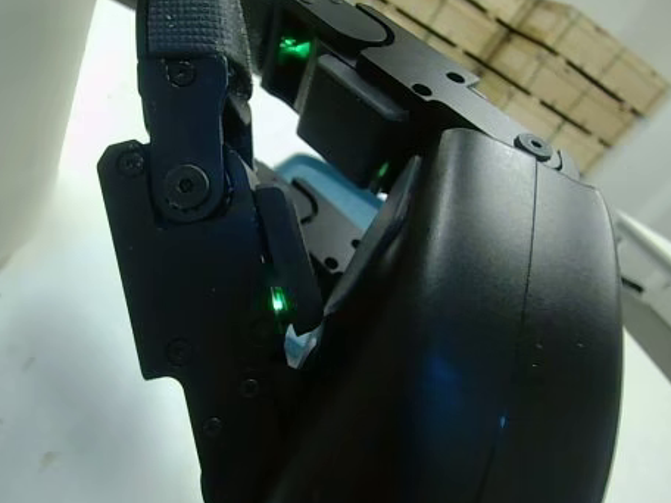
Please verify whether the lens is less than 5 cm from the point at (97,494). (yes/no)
no
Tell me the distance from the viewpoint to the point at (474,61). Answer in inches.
Maybe 111.8 in.
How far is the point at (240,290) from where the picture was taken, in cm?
7.4 cm.
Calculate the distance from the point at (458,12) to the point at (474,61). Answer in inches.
Looks like 12.5 in.
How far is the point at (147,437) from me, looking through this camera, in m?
0.147 m from the camera.
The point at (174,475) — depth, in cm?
Its depth is about 14.2 cm.
